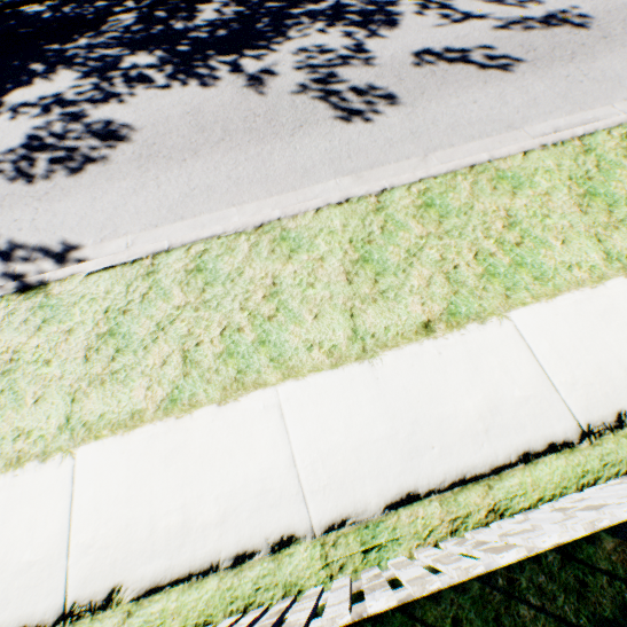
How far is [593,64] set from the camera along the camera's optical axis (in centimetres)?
540

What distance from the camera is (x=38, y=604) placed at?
265 cm

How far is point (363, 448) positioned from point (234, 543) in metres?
1.17

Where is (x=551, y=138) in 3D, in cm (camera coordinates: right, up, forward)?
(300, 221, 452)

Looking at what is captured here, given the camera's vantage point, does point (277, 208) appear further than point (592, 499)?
Yes

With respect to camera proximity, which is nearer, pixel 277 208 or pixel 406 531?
pixel 406 531

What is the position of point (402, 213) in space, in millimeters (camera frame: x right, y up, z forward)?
(1016, 1139, 4127)

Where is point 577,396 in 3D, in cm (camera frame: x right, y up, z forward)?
(216, -67, 300)

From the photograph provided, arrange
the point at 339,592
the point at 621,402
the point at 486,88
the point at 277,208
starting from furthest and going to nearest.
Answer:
the point at 486,88
the point at 277,208
the point at 621,402
the point at 339,592

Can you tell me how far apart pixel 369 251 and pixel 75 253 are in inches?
138

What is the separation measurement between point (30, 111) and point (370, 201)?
6.08 meters

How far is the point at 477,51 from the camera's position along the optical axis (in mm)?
5849

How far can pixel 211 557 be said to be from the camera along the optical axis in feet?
8.84

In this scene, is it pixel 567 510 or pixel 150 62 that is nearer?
pixel 567 510

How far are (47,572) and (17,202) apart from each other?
457cm

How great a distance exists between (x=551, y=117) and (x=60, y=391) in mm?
6705

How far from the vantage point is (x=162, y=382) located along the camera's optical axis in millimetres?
3386

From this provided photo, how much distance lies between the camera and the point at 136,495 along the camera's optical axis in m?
2.94

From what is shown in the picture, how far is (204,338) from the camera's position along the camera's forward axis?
11.7 feet

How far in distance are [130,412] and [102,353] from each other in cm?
72

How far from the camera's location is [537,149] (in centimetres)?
445

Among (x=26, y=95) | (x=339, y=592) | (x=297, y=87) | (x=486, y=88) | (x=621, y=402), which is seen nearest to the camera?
(x=339, y=592)

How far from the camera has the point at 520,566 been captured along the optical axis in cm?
258
